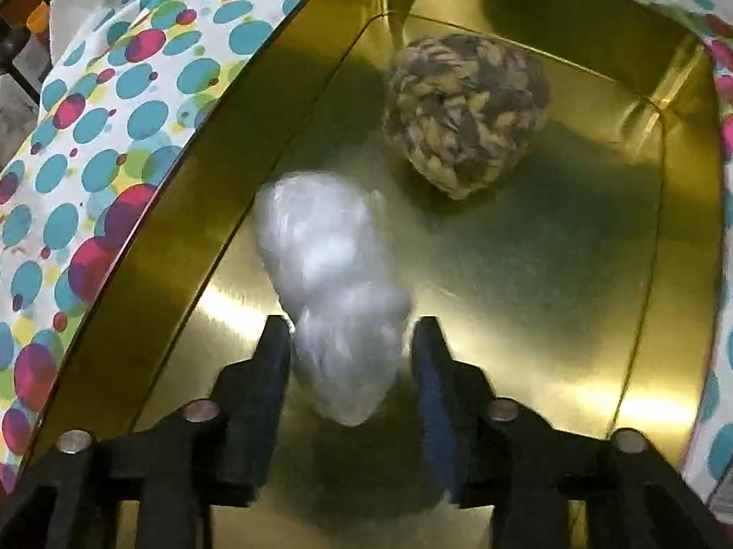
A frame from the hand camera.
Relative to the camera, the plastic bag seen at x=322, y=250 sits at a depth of 4 inches.
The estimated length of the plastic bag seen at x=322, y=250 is 3 inches.
